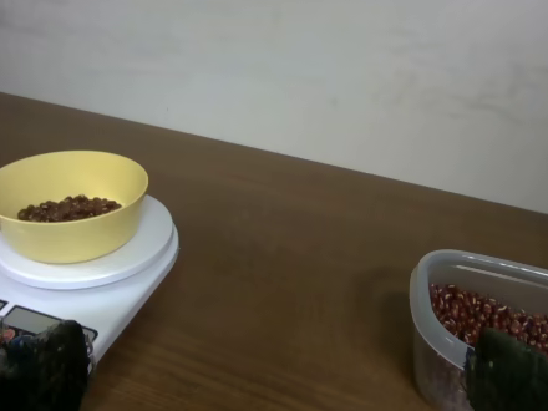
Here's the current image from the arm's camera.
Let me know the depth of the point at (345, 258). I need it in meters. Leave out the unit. 0.424
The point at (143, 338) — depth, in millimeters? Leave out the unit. 307
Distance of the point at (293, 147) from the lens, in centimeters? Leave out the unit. 63.3
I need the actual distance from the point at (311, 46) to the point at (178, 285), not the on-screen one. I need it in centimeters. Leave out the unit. 37.9
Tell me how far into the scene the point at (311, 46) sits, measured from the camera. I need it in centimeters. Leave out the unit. 55.8
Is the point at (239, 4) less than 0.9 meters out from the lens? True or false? True.
